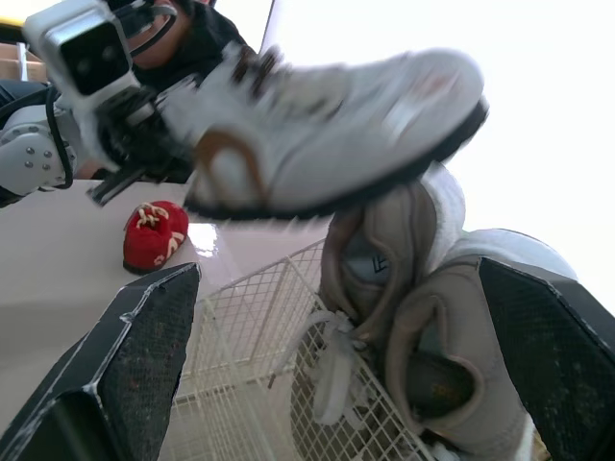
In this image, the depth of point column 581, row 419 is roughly 0.063 metres.
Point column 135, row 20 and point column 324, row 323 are 0.244 metres apart.
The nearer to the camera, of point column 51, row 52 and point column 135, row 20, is point column 51, row 52.
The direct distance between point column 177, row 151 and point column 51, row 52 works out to 0.087 metres.
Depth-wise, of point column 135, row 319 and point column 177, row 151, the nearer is point column 135, row 319.
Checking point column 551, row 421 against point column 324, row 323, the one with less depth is point column 551, row 421.
